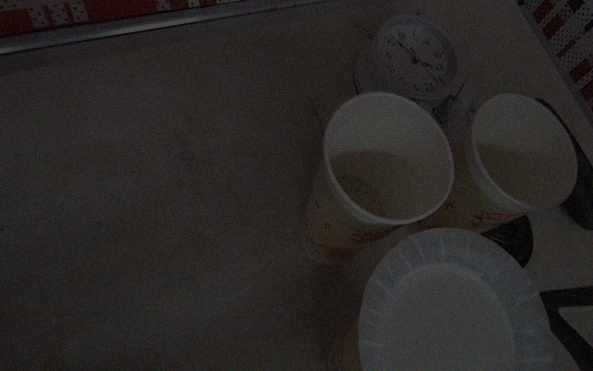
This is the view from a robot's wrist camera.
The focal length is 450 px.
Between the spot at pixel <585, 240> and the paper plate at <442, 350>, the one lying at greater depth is the spot at pixel <585, 240>.
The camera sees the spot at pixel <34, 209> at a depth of 0.41 metres.
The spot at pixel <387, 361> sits 0.24 metres from the camera.
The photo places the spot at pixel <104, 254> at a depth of 0.41 metres.
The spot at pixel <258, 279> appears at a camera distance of 0.42 metres.
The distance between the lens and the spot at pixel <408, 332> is 0.25 metres.
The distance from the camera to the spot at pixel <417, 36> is 0.50 metres.
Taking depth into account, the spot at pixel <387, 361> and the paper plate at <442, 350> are 0.04 metres apart.
